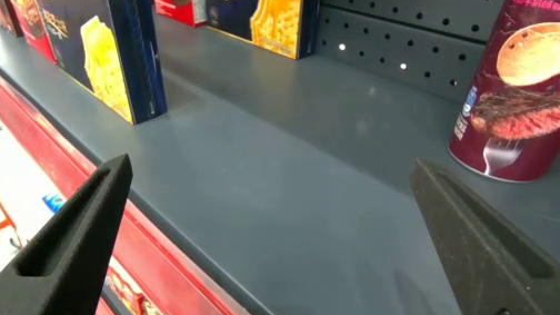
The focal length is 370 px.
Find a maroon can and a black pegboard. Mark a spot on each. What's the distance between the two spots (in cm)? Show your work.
Maroon can: pixel (536, 94), depth ≈ 24.3 cm
Black pegboard: pixel (428, 60), depth ≈ 37.1 cm
Offset across the image ≈ 6.5 cm
Depth offset = 37.1 - 24.3 = 12.8 cm
Straight-line distance = √(offset across the image² + depth offset²) = √(6.5² + 12.8²) = 14.4 cm
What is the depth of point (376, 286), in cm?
20.7
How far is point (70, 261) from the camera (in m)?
0.08
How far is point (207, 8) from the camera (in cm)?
49.9
